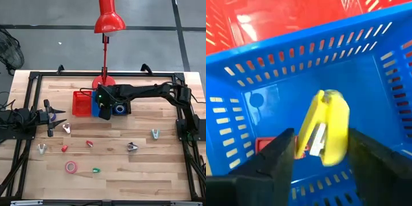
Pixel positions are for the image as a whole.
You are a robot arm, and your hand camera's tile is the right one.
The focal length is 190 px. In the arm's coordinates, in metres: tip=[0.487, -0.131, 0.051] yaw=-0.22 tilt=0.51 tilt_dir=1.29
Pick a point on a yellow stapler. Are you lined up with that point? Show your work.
Yellow stapler: pixel (325, 123)
Where the gripper would land: (323, 134)
Offset right in the image ≈ 0.000 m
Offset up in the image ≈ 0.006 m
Image right, in the arm's axes = (cos(yaw), sin(yaw)) = (cos(-0.22), sin(-0.22)) = (0.976, -0.218)
Image up, in the arm's axes = (-sin(yaw), cos(yaw)) = (0.218, 0.976)
Move = offset right * image right + offset up * image up = 0.000 * (0.976, -0.218) + 0.006 * (0.218, 0.976) = (0.001, 0.006) m
Goal = tip + move = (0.487, -0.131) + (0.001, 0.006) = (0.488, -0.125) m
Distance to move = sqrt(0.001^2 + 0.006^2) = 0.006 m
Lined up (within 0.02 m)? 0.006 < 0.02, so yes
